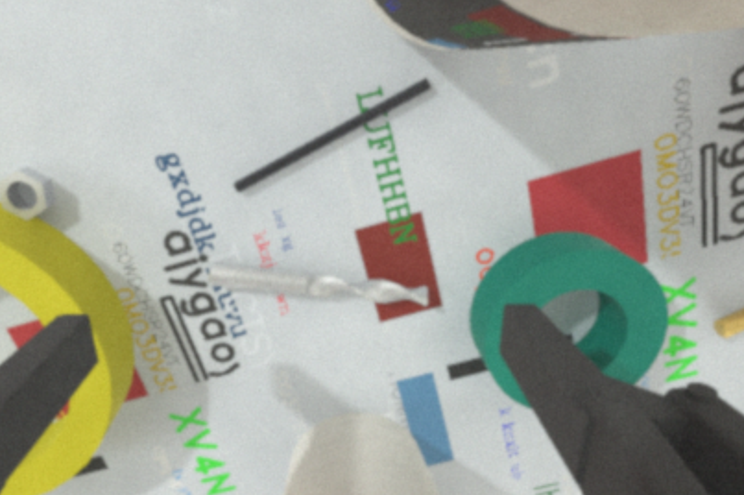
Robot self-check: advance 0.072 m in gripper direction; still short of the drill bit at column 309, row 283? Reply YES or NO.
NO
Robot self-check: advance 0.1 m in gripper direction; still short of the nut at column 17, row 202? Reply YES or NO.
NO
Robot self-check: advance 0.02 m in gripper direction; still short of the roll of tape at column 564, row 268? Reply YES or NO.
YES
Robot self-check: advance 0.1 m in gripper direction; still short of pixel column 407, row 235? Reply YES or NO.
NO
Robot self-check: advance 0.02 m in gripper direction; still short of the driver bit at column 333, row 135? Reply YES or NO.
YES
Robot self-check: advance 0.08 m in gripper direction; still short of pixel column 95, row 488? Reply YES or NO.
NO
